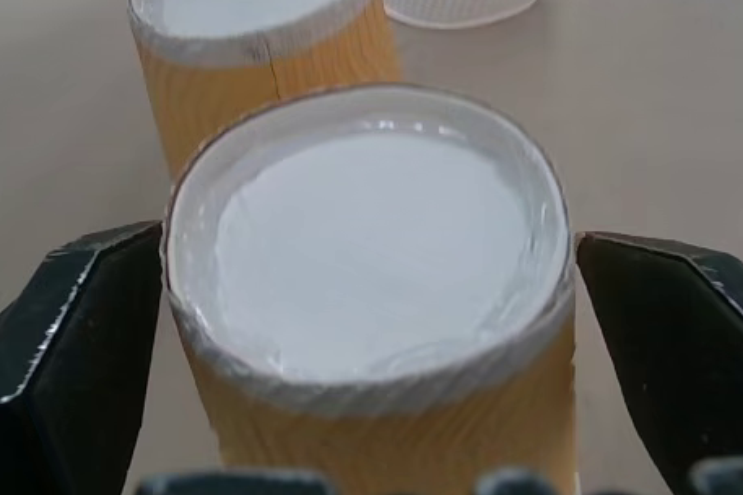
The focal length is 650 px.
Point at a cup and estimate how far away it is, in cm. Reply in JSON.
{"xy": [369, 256], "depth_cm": 7.9}
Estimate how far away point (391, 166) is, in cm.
9.1
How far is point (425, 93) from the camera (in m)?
0.100
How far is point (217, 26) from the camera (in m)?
0.127
